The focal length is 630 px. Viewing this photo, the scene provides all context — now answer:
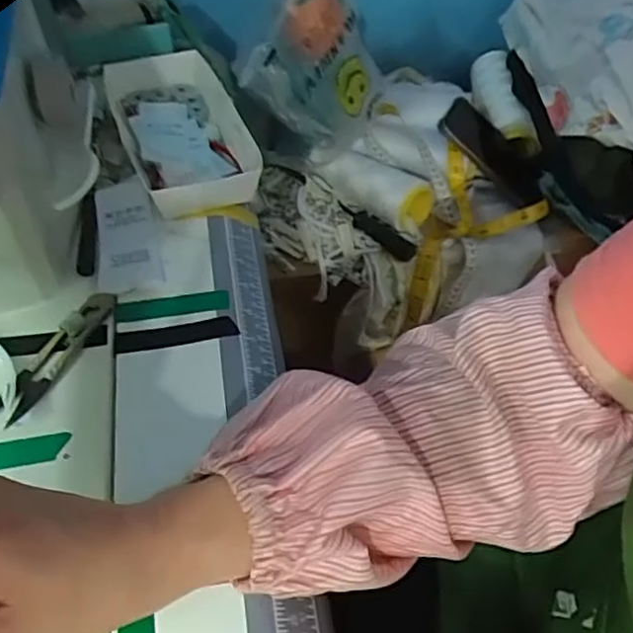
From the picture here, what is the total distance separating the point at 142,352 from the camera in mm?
404

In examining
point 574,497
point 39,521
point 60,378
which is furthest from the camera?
point 60,378

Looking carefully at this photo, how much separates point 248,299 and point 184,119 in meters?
0.200

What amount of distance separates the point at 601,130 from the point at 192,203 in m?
0.461

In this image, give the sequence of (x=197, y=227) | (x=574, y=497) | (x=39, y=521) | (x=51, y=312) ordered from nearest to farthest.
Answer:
(x=39, y=521) → (x=574, y=497) → (x=51, y=312) → (x=197, y=227)

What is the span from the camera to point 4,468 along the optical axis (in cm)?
35.4

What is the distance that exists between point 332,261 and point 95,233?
305 mm

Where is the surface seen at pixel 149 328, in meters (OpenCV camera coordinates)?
(-0.111, 0.008, 0.419)

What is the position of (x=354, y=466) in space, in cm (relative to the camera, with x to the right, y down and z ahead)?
(1.7, 6.6, 28.0)

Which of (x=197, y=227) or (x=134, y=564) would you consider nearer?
(x=134, y=564)

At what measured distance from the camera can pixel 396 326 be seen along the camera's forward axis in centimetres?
77.1

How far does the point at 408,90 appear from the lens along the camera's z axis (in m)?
0.839

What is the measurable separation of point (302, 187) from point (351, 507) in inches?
22.10

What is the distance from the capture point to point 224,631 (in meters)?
0.290

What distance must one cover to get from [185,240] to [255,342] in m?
0.107

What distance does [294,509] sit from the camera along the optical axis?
28.4 centimetres

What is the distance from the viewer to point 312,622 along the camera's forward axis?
31.5cm

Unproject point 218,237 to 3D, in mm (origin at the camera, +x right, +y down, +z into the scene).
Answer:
(-74, -60, 478)

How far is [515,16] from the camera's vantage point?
2.832 feet

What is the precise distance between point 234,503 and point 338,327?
499mm

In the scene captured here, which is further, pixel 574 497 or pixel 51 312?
pixel 51 312

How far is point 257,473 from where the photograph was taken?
0.935 feet

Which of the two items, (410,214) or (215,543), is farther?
(410,214)
